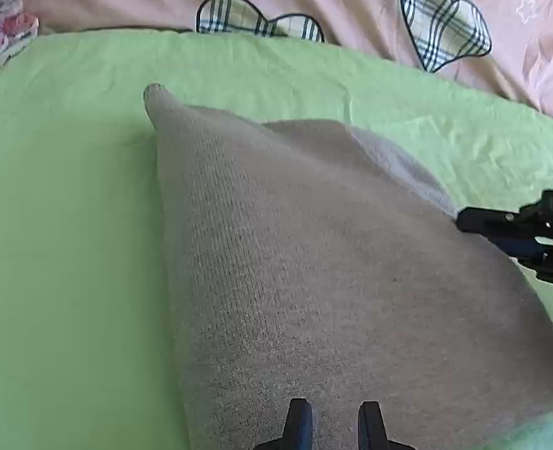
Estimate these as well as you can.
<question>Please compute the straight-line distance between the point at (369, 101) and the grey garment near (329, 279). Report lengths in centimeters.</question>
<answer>38.4 cm.</answer>
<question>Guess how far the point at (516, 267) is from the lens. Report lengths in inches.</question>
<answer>8.8 in.</answer>
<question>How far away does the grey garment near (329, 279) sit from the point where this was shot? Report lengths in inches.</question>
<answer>7.1 in.</answer>
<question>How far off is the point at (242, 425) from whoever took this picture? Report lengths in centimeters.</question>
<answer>12.9 cm.</answer>
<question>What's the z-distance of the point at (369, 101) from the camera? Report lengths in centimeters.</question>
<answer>49.8 cm.</answer>
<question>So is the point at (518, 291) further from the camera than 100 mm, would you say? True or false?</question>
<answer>True.</answer>
